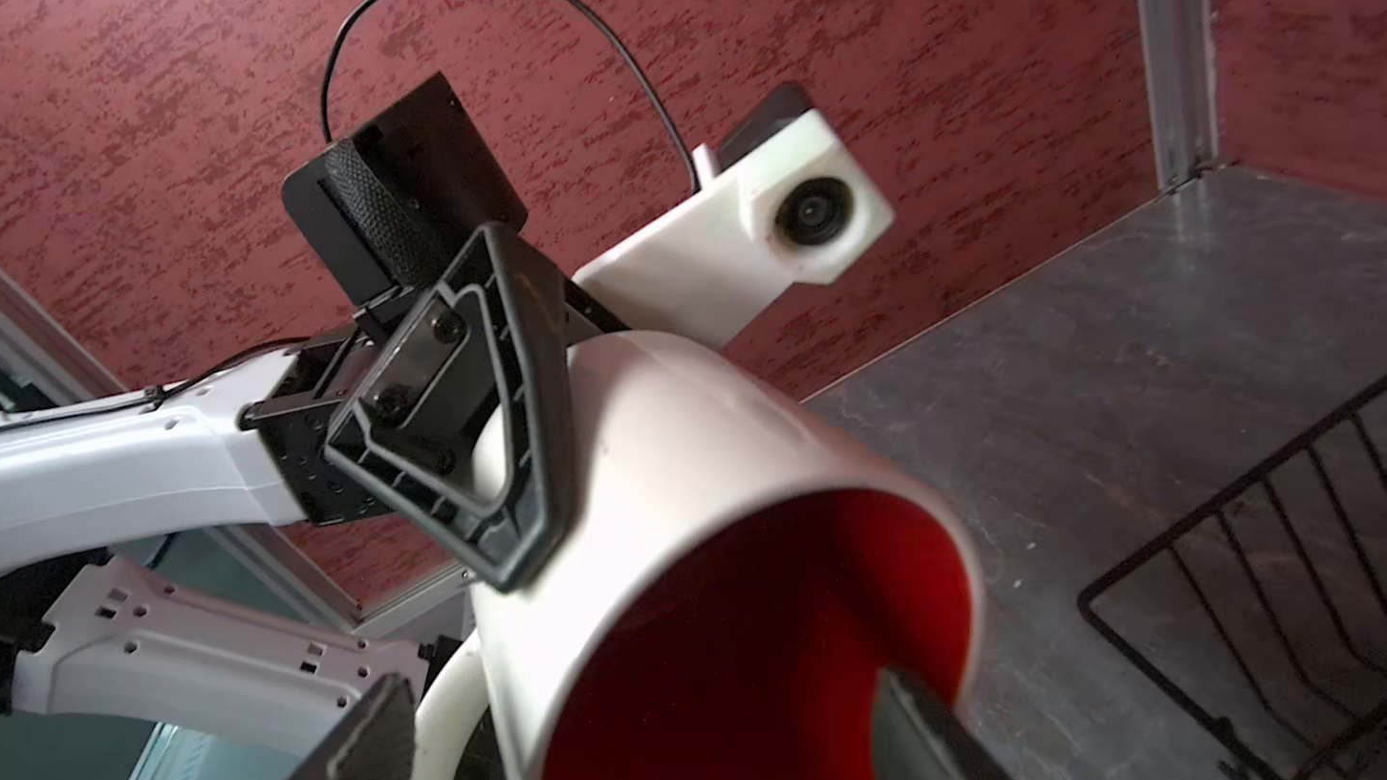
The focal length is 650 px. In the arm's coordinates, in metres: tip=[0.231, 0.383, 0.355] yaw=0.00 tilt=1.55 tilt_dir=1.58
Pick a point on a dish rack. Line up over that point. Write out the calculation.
Dish rack: pixel (1317, 615)
Where the gripper would land: (626, 710)
Offset right in the image ≈ 0.231 m
Offset up in the image ≈ 0.170 m
Image right, in the arm's axes = (cos(yaw), sin(yaw)) = (cos(0.00), sin(0.00)) = (1.000, 0.000)
Image up, in the arm's axes = (-sin(yaw), cos(yaw)) = (0.000, 1.000)
Move = offset right * image right + offset up * image up = 0.231 * (1.000, 0.000) + 0.170 * (0.000, 1.000) = (0.231, 0.170) m
New position = tip + move = (0.231, 0.383) + (0.231, 0.170) = (0.462, 0.553) m
Distance to move = sqrt(0.231^2 + 0.170^2) = 0.287 m
Lined up to begin with (within 0.02 m)? 0.287 >= 0.02, so no
